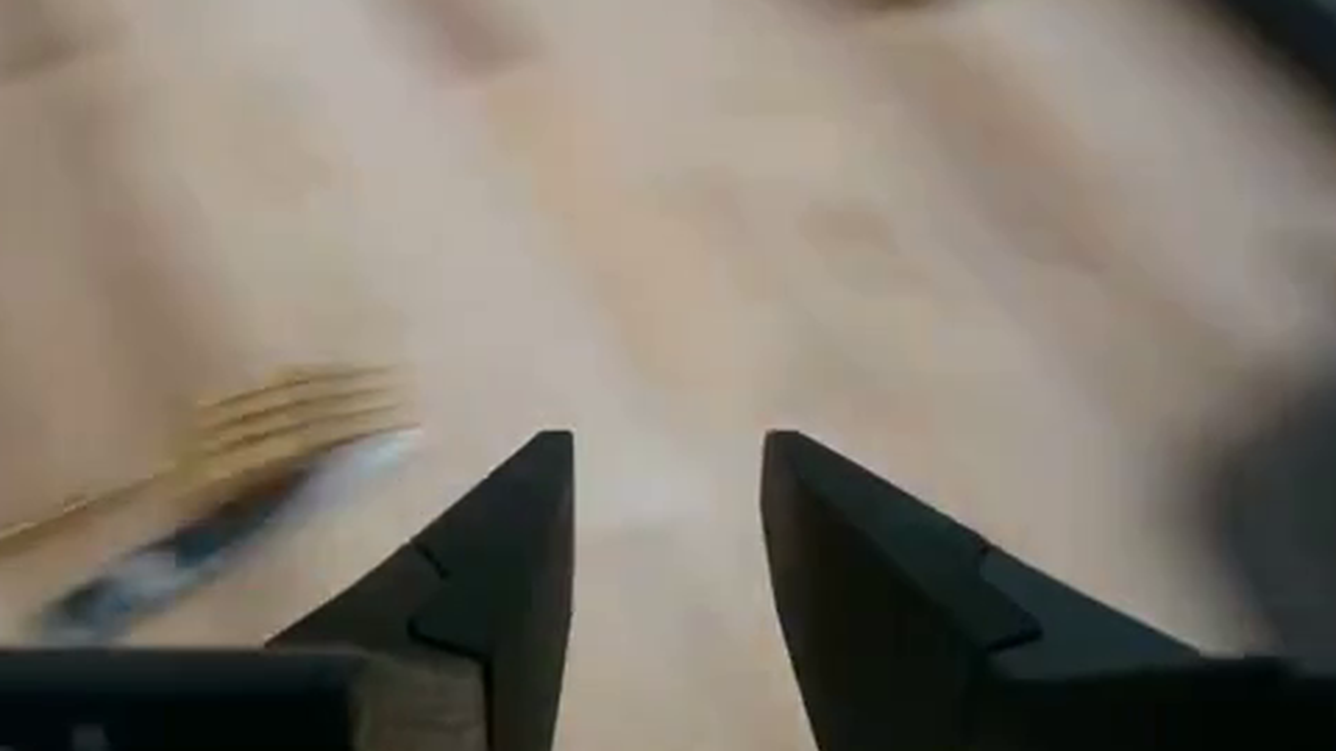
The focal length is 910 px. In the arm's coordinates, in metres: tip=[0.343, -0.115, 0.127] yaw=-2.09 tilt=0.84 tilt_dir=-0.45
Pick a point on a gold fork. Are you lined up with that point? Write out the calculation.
Gold fork: pixel (318, 407)
Spot straight below the gripper: (678, 628)
Gap right in the picture ≈ -0.095 m
Gap up in the picture ≈ 0.057 m
Picture right, in the arm's axes = (cos(yaw), sin(yaw)) = (cos(-2.09), sin(-2.09)) = (-0.496, -0.868)
Picture up, in the arm's axes = (-sin(yaw), cos(yaw)) = (0.868, -0.496)
Move = gap right × picture right + gap up × picture up = -0.095 × (-0.496, -0.868) + 0.057 × (0.868, -0.496) = (0.097, 0.054) m
Target = tip + move = (0.343, -0.115) + (0.097, 0.054) = (0.440, -0.061) m
Distance to move = √(0.097² + 0.054²) = 0.111 m
Lined up (within 0.02 m)? 0.111 ≥ 0.02, so no
